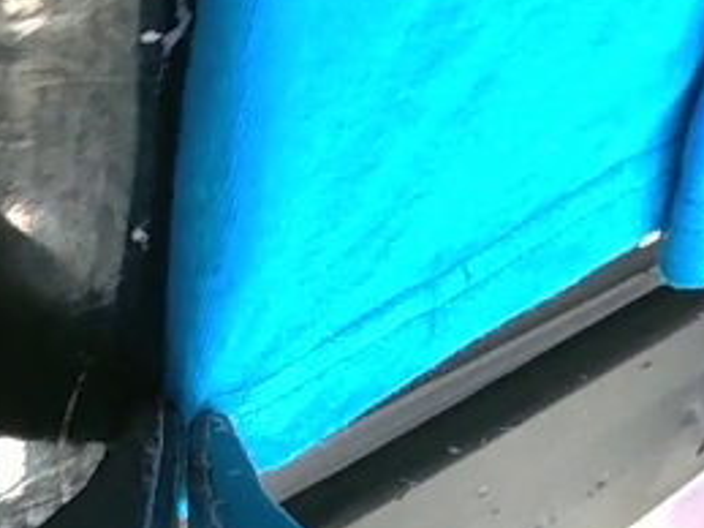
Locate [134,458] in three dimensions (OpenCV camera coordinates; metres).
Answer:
(-0.024, 0.022, 0.115)

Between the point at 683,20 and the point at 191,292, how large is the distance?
0.107 metres

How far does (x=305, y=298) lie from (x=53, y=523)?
63 mm

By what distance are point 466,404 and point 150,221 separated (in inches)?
5.59

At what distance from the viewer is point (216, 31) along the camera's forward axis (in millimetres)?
112

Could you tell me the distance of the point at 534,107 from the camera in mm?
171

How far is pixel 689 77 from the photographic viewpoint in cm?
20.7

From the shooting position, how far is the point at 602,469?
0.337 meters

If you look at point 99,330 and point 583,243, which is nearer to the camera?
point 99,330

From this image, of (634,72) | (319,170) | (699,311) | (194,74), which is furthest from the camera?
(699,311)

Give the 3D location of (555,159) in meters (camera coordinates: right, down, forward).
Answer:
(0.034, -0.018, 0.187)

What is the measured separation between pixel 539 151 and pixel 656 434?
203mm

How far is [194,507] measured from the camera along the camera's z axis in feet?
0.332

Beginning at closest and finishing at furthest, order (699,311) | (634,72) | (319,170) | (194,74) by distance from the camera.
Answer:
(194,74) < (319,170) < (634,72) < (699,311)

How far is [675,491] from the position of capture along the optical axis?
0.431 meters

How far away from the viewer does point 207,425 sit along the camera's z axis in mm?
130

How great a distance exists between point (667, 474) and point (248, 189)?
1.038ft

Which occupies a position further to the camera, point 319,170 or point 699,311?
point 699,311

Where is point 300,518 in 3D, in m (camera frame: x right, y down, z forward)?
(-0.011, 0.051, 0.211)

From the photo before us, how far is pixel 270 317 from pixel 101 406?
0.026m

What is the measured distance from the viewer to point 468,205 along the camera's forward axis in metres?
0.173

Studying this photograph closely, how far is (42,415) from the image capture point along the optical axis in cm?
13.1
